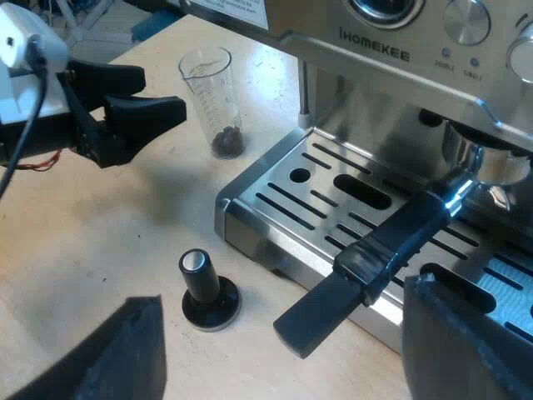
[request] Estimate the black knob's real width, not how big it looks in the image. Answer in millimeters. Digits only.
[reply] 43
